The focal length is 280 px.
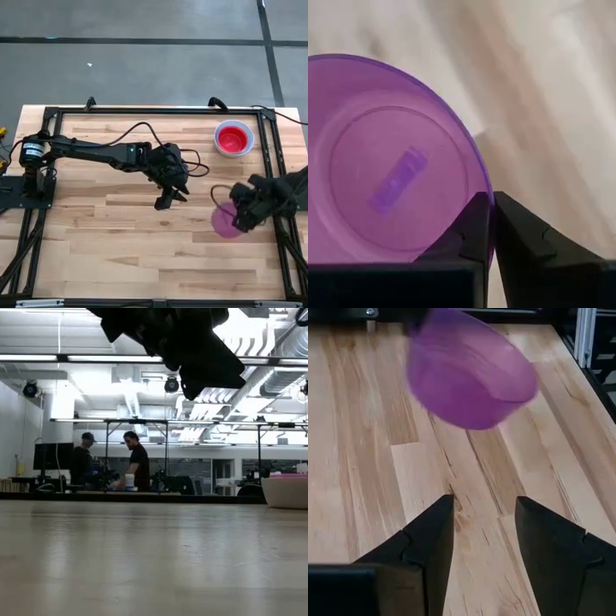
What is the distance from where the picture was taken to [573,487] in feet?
1.06

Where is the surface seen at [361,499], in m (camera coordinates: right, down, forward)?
(-0.096, 0.036, 0.264)

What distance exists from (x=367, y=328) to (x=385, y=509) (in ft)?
0.88

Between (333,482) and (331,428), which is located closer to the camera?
(333,482)

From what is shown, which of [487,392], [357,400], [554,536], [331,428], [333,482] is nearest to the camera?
[554,536]

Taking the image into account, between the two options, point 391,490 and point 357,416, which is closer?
point 391,490

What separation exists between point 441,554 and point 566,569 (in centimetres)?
3.2

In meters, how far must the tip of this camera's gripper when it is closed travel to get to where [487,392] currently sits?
0.12

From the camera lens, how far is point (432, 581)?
0.06 metres

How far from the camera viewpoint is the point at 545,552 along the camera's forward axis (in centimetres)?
8.0

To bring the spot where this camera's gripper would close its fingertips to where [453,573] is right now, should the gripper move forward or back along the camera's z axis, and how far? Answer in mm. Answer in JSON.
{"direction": "forward", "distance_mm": 140}

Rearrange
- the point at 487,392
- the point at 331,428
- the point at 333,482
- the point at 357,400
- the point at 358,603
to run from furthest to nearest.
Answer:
the point at 357,400, the point at 331,428, the point at 333,482, the point at 487,392, the point at 358,603

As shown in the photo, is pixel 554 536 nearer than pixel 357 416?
Yes

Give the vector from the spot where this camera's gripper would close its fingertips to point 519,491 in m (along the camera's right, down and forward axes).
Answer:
(0.052, 0.012, 0.197)

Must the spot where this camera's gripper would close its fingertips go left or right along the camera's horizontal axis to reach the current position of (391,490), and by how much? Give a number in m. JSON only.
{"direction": "left", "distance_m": 0.081}

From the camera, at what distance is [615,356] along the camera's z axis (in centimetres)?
60.7

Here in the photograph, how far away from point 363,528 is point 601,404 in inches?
14.59

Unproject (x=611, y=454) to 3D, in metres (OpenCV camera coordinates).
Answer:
(0.198, -0.010, 0.365)

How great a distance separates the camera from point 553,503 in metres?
0.31

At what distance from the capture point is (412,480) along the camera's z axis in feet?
0.94

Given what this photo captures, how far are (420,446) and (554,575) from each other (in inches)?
9.82

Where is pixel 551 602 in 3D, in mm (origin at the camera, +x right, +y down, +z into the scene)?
(25, 40, 77)

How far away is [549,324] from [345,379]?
14.44 inches

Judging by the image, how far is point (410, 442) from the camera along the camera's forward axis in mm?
307

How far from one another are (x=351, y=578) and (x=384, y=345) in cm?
39.5

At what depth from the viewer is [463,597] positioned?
24.1 cm

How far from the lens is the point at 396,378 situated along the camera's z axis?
0.35 m
